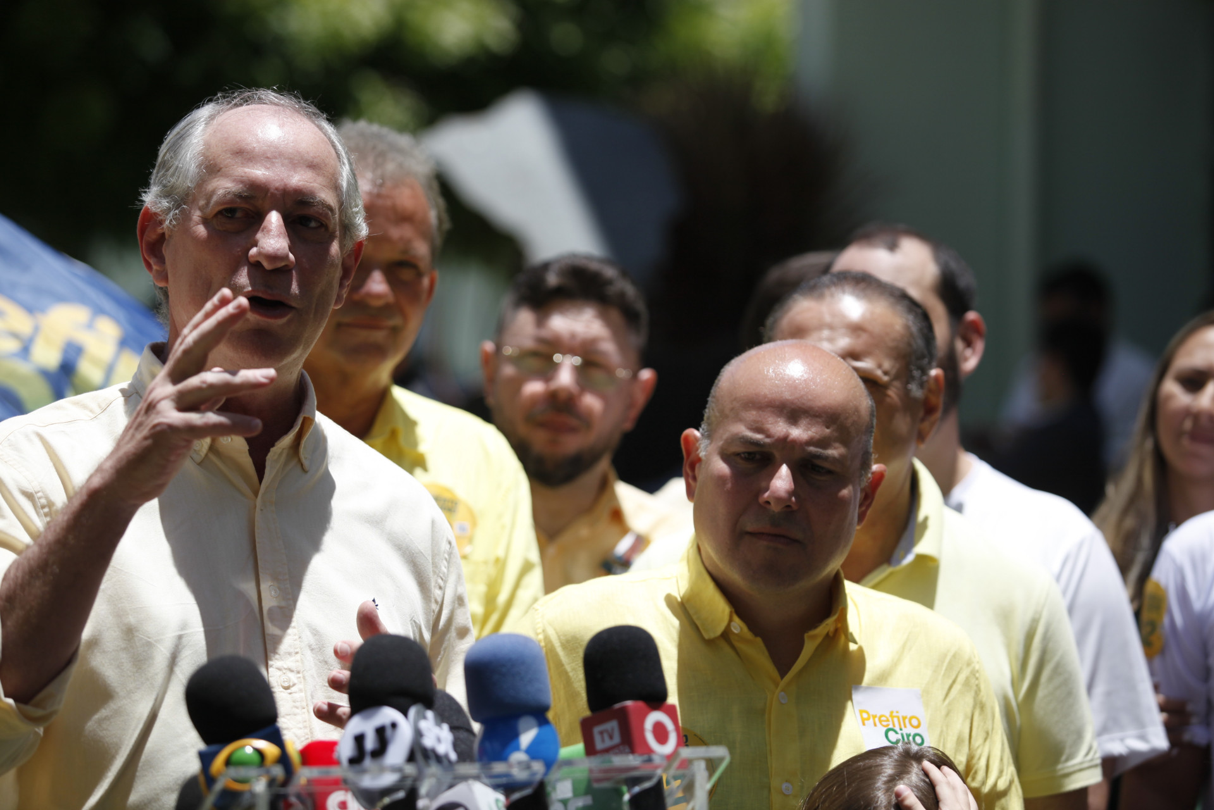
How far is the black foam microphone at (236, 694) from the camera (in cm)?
251.7
